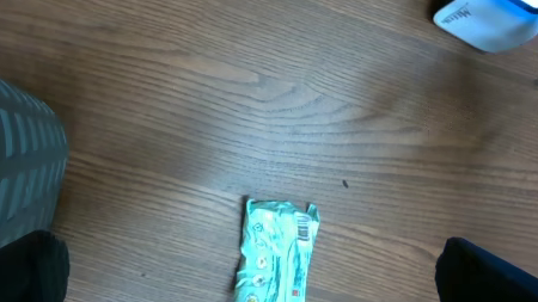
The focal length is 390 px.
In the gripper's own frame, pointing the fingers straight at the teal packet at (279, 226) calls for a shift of 30 mm to the right and 184 mm down.
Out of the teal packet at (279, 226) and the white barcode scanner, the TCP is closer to the teal packet.
